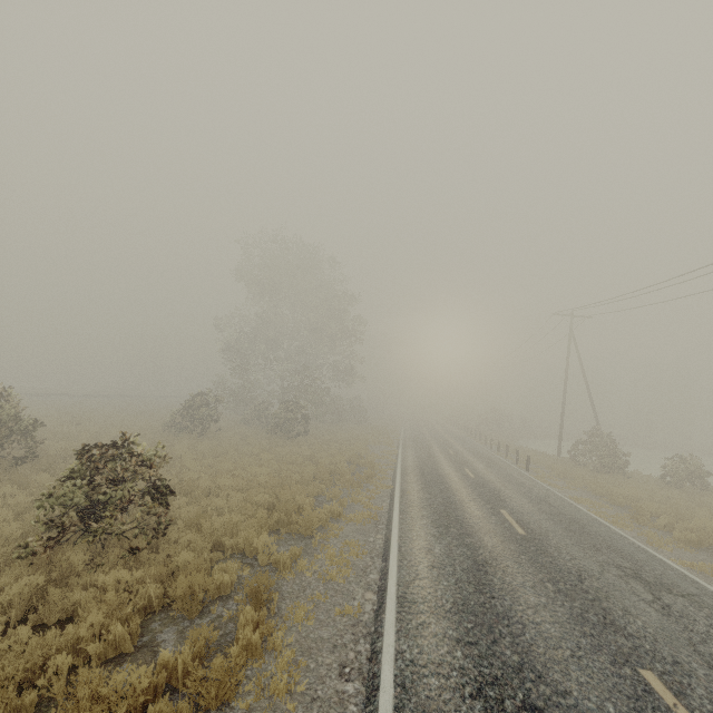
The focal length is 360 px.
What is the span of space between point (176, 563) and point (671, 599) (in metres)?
10.1

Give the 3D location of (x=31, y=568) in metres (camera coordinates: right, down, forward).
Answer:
(-5.51, 3.60, 6.05)

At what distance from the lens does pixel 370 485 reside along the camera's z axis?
50.0 feet

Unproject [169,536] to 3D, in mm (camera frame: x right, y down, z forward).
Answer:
(-4310, 4156, 8234)

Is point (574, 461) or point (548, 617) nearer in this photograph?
point (548, 617)

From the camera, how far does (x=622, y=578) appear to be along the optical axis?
7992mm

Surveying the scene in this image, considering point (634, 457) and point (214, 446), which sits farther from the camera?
point (634, 457)

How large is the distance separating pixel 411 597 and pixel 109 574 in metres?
5.26

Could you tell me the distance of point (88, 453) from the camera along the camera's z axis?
7367mm

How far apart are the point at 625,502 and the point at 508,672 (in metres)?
15.1

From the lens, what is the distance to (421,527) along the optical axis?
10211mm

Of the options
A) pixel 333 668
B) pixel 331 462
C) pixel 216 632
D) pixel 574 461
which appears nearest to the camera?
pixel 333 668

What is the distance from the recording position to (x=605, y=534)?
437 inches

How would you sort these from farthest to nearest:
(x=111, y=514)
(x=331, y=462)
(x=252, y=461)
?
(x=331, y=462)
(x=252, y=461)
(x=111, y=514)

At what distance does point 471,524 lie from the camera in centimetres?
1070

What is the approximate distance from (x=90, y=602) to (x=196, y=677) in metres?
3.14

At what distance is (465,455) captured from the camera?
2483 cm

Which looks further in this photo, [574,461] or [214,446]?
[574,461]

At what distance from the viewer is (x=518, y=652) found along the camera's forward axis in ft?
17.3

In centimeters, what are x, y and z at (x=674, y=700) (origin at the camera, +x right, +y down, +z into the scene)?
(411, 444, 460)
